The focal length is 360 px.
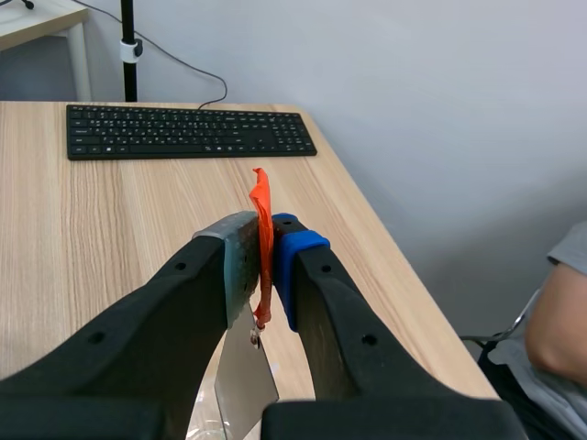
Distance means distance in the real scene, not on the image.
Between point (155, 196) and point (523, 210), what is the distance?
0.753 metres

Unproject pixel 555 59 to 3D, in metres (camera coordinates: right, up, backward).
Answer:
(0.434, 0.270, -0.600)

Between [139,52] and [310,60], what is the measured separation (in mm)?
324

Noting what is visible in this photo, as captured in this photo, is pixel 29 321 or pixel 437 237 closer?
pixel 29 321

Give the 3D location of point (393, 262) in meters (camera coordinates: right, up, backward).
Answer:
(0.153, -0.072, -0.579)

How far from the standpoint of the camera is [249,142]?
648 mm

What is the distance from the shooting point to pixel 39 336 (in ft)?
1.194

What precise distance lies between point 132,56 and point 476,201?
2.498 feet

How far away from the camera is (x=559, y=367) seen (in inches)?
23.41

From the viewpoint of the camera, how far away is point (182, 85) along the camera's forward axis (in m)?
0.862

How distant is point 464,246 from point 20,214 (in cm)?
89.2

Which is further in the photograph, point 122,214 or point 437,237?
point 437,237

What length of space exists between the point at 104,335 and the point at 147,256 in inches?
16.76

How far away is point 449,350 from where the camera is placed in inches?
19.72

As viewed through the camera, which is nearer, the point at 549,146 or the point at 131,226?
the point at 131,226

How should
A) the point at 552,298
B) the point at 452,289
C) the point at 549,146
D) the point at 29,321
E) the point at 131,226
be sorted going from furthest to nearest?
the point at 452,289
the point at 549,146
the point at 552,298
the point at 131,226
the point at 29,321

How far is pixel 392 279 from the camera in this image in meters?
0.554

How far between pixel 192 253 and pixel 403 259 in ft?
1.760

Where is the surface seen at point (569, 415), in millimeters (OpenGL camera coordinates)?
(475, -348, -624)

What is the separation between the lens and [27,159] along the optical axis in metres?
0.499

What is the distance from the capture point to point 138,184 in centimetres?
52.9

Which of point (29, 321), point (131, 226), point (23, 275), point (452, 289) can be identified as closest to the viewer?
point (29, 321)

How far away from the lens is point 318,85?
2.483ft
